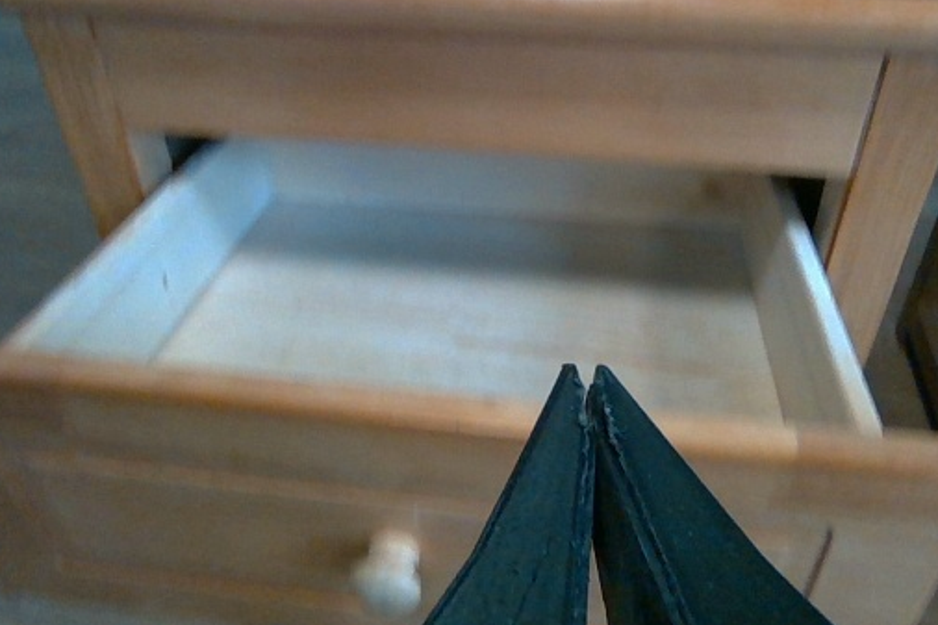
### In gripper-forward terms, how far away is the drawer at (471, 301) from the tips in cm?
approximately 27.8cm

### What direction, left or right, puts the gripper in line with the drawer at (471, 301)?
left

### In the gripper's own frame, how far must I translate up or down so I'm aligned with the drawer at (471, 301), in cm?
19.3cm down

